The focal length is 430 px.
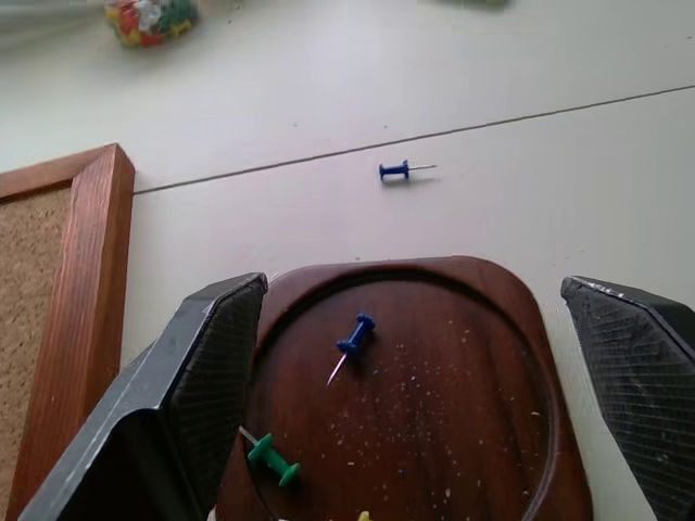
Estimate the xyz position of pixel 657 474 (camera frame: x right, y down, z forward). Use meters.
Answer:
(0.053, 0.036, 0.070)

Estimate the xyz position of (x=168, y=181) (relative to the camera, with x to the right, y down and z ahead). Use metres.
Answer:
(-0.082, -0.037, 0.202)

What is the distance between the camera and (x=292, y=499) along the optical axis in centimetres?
12.5

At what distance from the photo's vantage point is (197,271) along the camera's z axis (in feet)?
0.56

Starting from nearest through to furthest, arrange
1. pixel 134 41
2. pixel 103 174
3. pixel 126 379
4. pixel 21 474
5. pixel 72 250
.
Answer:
pixel 126 379 < pixel 21 474 < pixel 72 250 < pixel 103 174 < pixel 134 41

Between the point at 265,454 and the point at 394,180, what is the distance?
122mm

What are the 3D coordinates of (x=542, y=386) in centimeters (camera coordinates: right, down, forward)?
(6.4, 4.1, 13.5)

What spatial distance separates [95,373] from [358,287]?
9.5 cm

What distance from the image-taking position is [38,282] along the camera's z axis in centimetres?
16.3

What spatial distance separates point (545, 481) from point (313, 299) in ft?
0.31

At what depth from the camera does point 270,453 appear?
5.18 inches

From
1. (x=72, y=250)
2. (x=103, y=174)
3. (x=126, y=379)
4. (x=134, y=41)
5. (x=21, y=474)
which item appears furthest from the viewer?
(x=134, y=41)

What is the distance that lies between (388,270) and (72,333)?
0.12 meters

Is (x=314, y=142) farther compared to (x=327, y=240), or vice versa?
(x=314, y=142)

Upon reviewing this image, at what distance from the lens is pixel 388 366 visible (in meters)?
0.15

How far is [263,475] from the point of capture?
130 mm

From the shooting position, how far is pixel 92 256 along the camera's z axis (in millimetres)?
164

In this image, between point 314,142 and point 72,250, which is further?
point 314,142

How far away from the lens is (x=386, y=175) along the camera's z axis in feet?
0.63

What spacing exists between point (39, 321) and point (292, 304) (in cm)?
9.2

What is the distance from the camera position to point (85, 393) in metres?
0.13

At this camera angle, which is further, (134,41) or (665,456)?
(134,41)

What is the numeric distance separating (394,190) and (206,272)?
8.6cm
